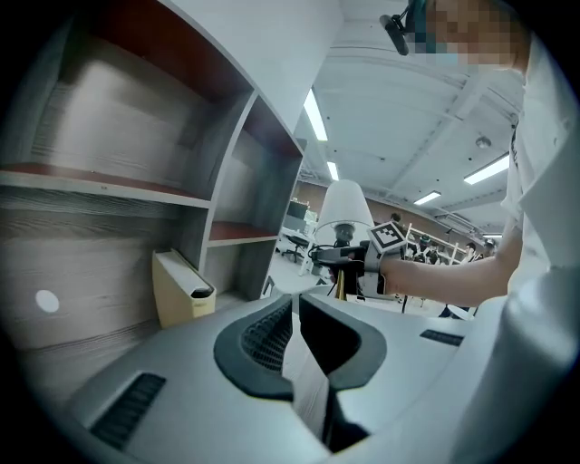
From the camera's viewpoint, the farther of the beige bin @ (180, 291) and the lamp @ (346, 204) is the lamp.
The surface at (250, 312) has a depth from the camera of 7.6 centimeters.
Subtracting the depth of the surface at (410, 154) from that of the surface at (364, 175) gives 163.5 centimeters.
In this image, the depth of the surface at (405, 211) is roughly 373.8 centimeters.
Between the surface at (196, 180) and the surface at (314, 183), the one more in the foreground is the surface at (196, 180).
The surface at (251, 113) is at a depth of 24.4 centimeters.
From the lamp @ (346, 204) to the surface at (410, 154) it is 293.7 centimeters.
